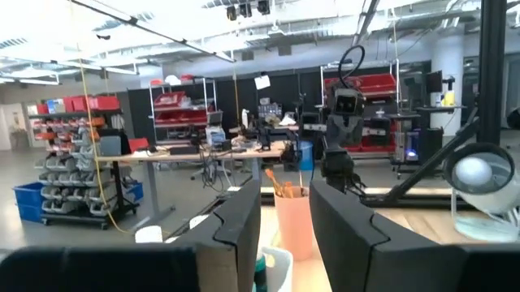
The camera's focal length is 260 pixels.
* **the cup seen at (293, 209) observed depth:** 19.2 in
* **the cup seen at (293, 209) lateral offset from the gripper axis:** Right: 1.9 in
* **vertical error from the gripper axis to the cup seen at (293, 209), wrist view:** Down: 8.6 in
